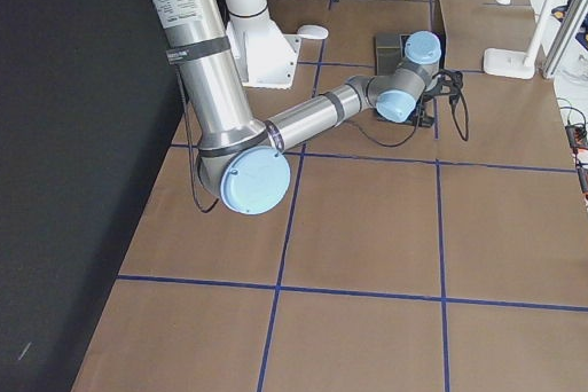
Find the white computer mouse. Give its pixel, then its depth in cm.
(310, 31), 155.3 cm
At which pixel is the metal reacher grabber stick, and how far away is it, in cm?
(585, 69), 162.2 cm
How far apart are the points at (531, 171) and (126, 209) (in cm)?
118.2
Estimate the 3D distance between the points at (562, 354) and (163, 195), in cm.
107.3
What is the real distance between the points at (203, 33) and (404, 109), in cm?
42.9
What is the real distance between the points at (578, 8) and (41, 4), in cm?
132.1
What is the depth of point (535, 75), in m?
1.442
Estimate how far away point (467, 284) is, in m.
1.030
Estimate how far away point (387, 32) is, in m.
1.575
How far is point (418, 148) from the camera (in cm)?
126.9
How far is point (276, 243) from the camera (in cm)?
109.0
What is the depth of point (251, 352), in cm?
94.2
